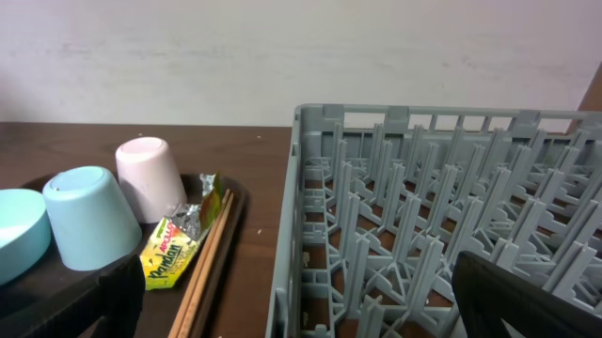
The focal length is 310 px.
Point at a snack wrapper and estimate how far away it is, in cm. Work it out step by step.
Position in the image: (181, 231)
Edges: (161, 219), (200, 243)
Span in pixels = sqrt((200 - 161)**2 + (243 - 219)**2) = 46 px
Actual span ~ 4.7 cm
Depth = focal length * actual span / span in pixels = 310 * 4.7 / 46 = 31.7 cm
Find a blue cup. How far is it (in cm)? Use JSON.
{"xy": [97, 231], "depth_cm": 28.6}
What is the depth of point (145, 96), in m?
0.589
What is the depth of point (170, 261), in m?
0.291
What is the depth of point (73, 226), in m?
0.277
